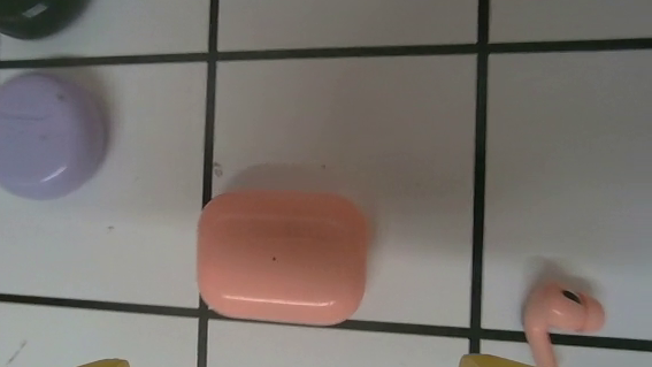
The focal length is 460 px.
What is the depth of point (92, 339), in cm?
18.4
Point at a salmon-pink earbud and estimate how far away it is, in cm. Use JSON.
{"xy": [560, 318], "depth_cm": 14.2}
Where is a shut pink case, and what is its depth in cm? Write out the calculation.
Pixel: (283, 258)
Opposite edges: (196, 252), (367, 261)
Apparent span = √((367 − 196)² + (261 − 252)²) = 171 px
True span ≈ 5.9 cm
Depth = focal length × true span / apparent span = 460 × 5.9 / 171 = 15.9 cm
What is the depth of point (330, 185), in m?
0.168
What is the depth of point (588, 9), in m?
0.153
